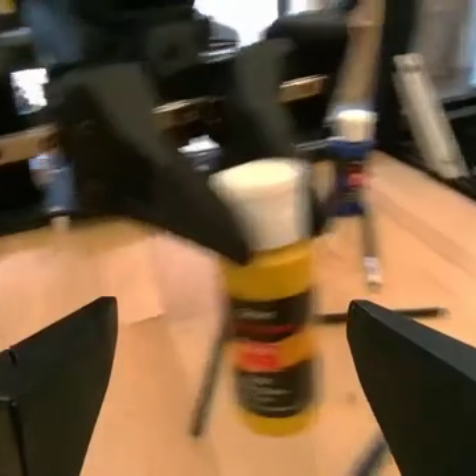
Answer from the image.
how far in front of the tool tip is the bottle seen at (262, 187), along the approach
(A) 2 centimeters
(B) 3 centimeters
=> (B) 3 centimeters
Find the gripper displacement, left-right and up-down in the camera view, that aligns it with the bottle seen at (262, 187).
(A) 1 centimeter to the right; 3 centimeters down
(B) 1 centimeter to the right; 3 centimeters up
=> (B) 1 centimeter to the right; 3 centimeters up
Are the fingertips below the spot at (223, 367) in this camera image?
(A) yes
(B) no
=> (B) no
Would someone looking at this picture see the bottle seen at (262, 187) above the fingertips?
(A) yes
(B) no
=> (A) yes
